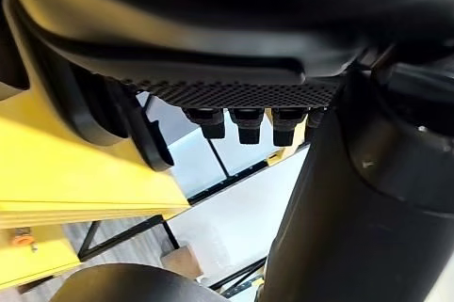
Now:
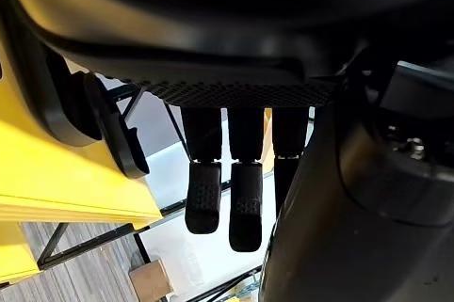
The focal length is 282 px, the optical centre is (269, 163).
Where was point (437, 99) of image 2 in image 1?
on the gripper
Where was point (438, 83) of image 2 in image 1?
on the gripper
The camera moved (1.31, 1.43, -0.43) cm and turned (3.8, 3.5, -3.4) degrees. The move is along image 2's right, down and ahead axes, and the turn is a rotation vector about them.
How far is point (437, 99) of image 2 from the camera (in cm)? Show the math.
In image 1: it moves with the camera, so can't triangulate
Depth by eye ≈ 5.6 cm
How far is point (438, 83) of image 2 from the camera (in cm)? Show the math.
In image 1: it moves with the camera, so can't triangulate
Depth by eye ≈ 5.4 cm
